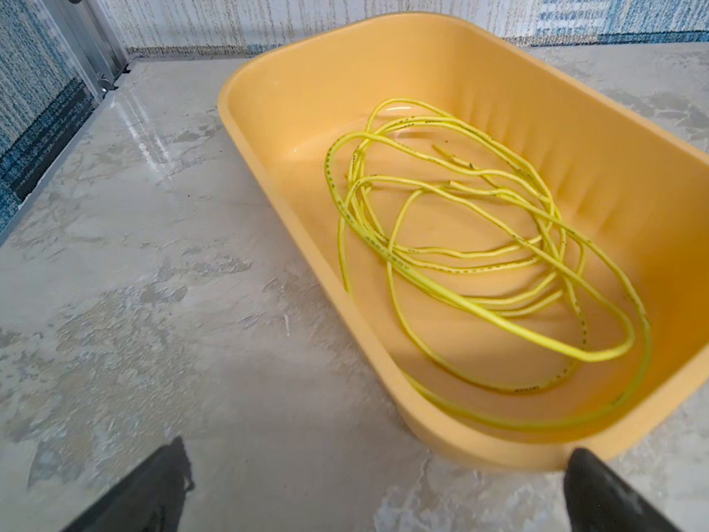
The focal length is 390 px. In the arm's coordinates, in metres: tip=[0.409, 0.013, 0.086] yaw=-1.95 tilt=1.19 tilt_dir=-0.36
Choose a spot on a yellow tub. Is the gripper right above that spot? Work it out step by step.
Yellow tub: at (682, 202)
Going straight down, the gripper lands at: (379, 523)
Error right in the image ≈ 0.136 m
Error up in the image ≈ 0.101 m
Image right, in the arm's axes = (cos(yaw), sin(yaw)) = (cos(-1.95), sin(-1.95)) = (-0.370, -0.929)
Image up, in the arm's axes = (-sin(yaw), cos(yaw)) = (0.929, -0.370)
Move = error right × image right + error up × image up = 0.136 × (-0.370, -0.929) + 0.101 × (0.929, -0.370) = (0.044, -0.164) m
Goal = tip + move = (0.409, 0.013) + (0.044, -0.164) = (0.453, -0.151) m
Distance to move = √(0.044² + (-0.164)²) = 0.170 m
Lined up (within 0.02 m)? 0.170 ≥ 0.02, so no
